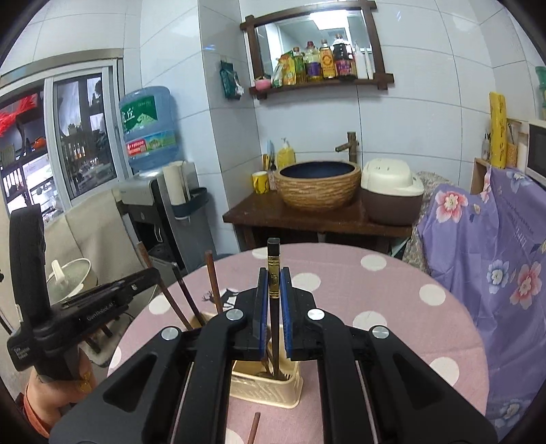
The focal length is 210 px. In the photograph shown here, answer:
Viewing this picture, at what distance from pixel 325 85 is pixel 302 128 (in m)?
0.282

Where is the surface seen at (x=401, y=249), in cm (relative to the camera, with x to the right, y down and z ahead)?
(47.7, 10.8, 67.5)

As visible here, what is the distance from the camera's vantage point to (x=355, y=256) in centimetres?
54.2

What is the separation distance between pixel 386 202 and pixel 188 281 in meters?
0.642

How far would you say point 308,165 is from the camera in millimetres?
1031

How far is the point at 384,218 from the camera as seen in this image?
2.101ft

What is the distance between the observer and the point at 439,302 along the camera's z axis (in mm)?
329

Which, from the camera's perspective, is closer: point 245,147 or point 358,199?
point 358,199

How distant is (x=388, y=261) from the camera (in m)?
0.494

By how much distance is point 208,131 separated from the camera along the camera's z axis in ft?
2.759

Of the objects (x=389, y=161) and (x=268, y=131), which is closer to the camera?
(x=389, y=161)

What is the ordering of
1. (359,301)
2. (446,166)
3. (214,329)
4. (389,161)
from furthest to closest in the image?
(446,166)
(389,161)
(359,301)
(214,329)

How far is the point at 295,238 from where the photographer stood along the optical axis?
1.081 metres

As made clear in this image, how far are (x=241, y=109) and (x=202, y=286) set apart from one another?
906 millimetres

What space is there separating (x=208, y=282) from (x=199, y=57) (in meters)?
0.912

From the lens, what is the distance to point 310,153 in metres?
1.112

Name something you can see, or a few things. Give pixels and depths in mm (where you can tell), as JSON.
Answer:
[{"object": "basket", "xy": [269, 389], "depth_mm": 177}, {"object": "gold band", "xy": [273, 269]}]

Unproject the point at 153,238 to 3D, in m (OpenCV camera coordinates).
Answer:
(-0.636, 0.094, 0.979)
